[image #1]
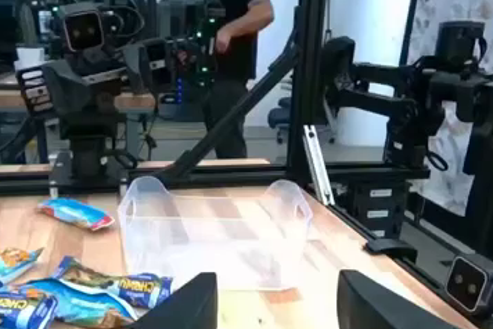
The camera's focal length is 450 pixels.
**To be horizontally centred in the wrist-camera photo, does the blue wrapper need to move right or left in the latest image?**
right

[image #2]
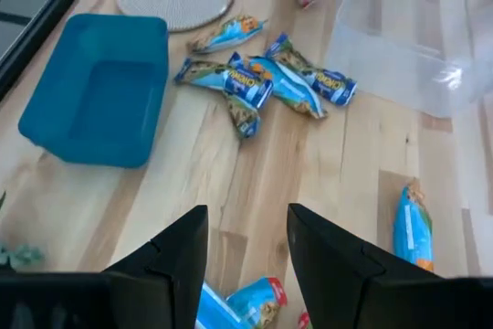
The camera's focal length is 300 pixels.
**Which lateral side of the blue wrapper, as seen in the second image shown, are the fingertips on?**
left

